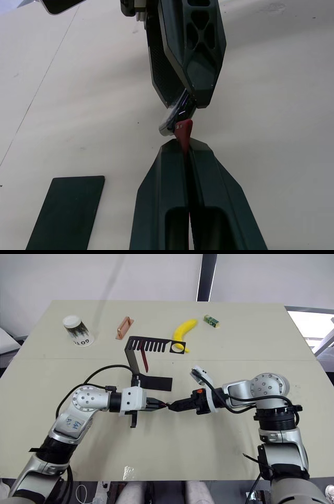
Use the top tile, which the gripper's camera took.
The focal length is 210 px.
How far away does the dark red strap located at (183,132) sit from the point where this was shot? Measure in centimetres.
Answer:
8.5
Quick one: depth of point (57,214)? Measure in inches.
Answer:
6.5
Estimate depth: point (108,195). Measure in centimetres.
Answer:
16.6
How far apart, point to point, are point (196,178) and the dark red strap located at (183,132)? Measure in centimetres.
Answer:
2.4
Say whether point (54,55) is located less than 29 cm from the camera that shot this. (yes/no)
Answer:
no
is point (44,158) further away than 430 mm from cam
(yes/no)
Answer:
no
